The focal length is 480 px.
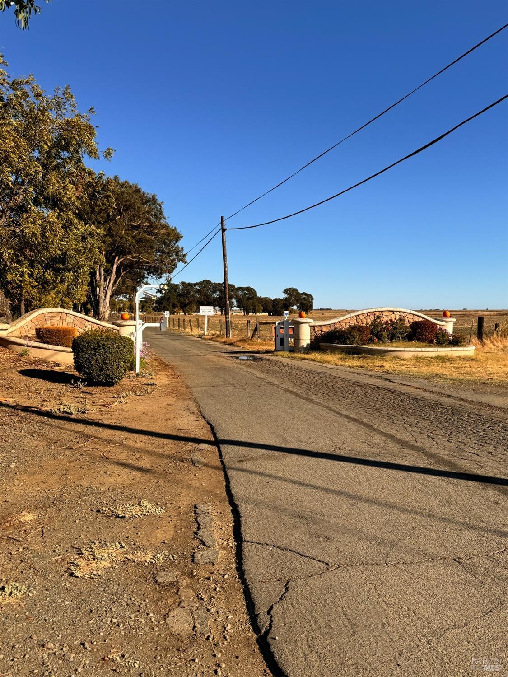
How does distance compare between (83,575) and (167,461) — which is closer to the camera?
(83,575)

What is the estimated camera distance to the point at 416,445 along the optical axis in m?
6.26

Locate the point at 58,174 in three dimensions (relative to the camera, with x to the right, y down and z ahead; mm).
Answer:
(-7443, -6254, 18344)

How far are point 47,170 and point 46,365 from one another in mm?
8529

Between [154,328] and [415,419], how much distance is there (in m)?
60.8

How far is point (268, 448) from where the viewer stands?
20.3 ft

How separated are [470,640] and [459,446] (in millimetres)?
4044

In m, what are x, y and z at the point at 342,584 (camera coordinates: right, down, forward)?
(0.55, 1.55, 3.02)

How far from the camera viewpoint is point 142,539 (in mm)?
3697

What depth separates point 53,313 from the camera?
18.8 meters

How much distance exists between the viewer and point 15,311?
24938mm

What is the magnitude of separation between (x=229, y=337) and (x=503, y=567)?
29.4 m

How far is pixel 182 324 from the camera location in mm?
68062

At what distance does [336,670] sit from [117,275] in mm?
44681

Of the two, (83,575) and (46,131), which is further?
(46,131)

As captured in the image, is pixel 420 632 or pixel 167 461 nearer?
pixel 420 632

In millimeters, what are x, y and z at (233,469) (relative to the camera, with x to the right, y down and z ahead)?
(-233, 1463, 5391)

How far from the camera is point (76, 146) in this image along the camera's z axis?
1828 cm

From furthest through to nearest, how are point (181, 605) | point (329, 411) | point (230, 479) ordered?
point (329, 411) → point (230, 479) → point (181, 605)

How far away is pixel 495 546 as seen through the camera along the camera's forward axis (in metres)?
3.49

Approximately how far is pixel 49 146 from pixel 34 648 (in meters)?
18.3

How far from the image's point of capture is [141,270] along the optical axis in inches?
1865

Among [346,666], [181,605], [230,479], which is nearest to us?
[346,666]
